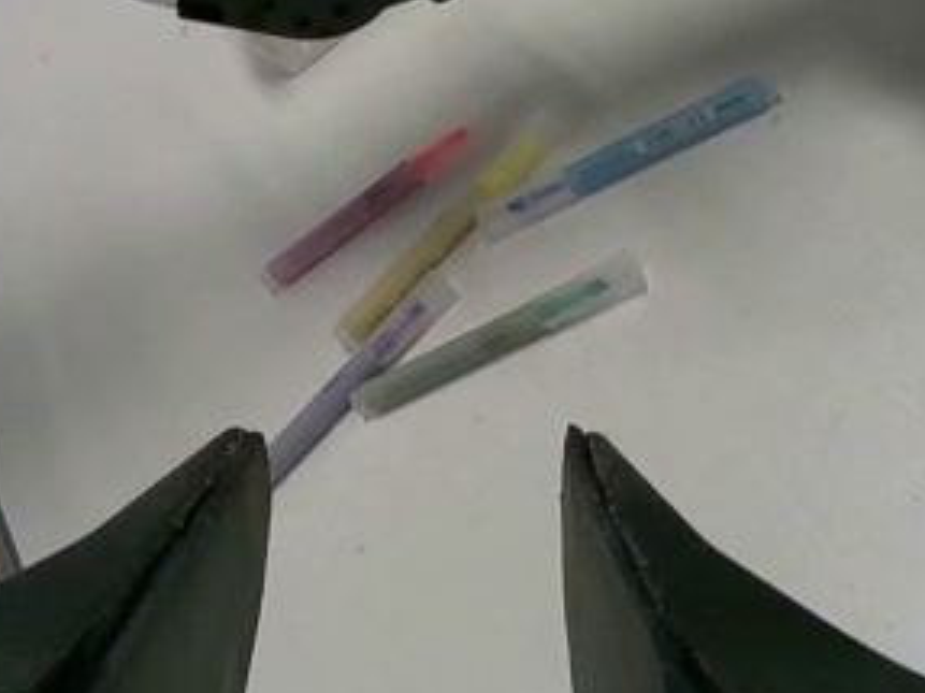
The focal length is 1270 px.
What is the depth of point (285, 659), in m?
0.445
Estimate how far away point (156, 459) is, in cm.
52.7
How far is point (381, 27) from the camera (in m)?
0.570
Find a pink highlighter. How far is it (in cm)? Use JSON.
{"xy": [398, 185], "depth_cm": 50.9}
